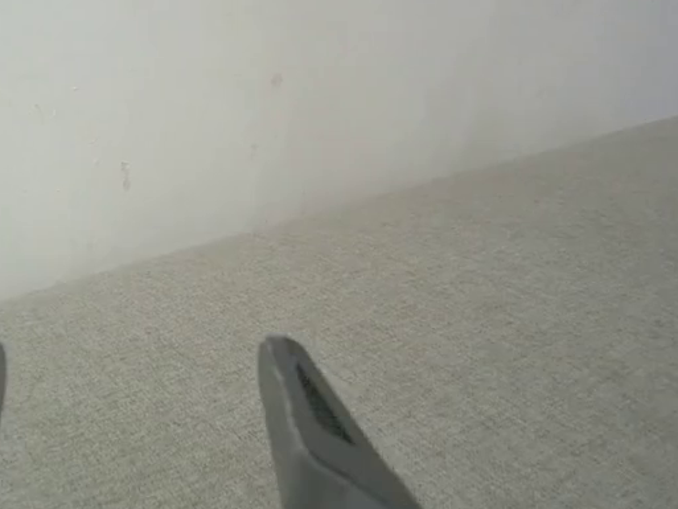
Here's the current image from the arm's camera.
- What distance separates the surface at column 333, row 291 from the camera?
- 292 mm from the camera.
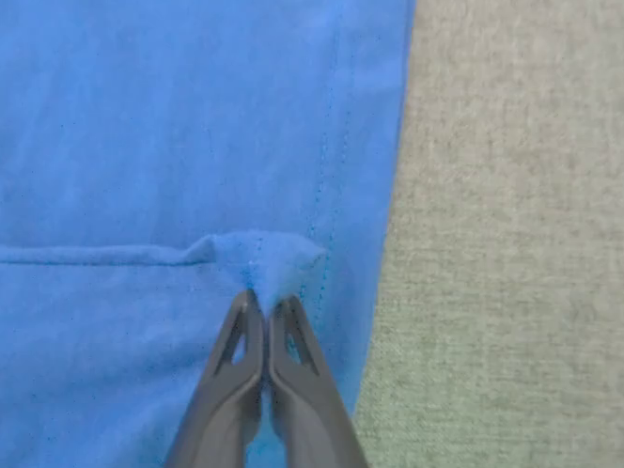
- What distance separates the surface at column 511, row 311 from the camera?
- 121 mm from the camera.
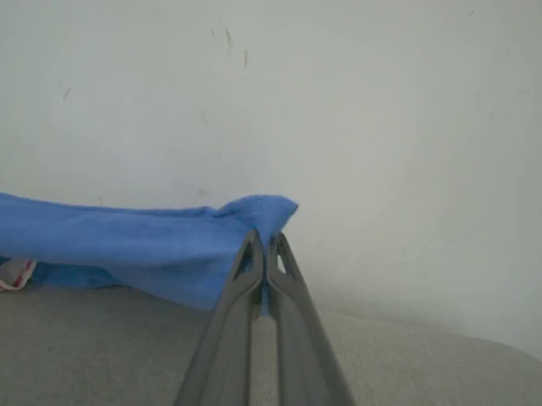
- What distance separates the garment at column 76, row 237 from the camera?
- 109 mm from the camera.
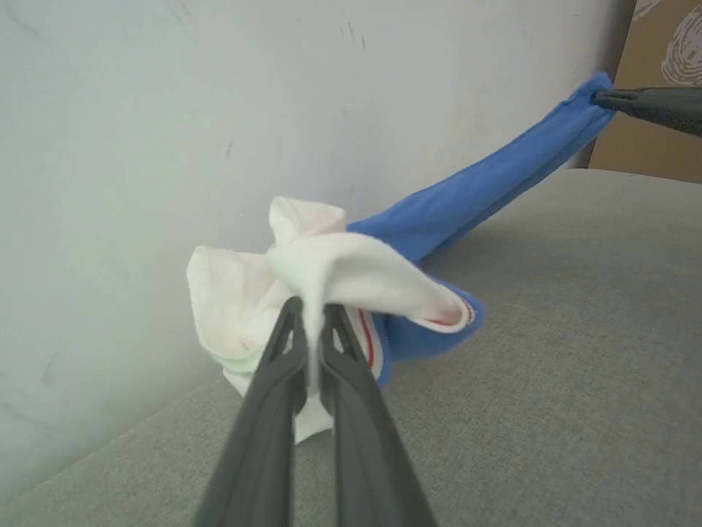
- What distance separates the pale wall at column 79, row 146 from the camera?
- 234 mm from the camera.
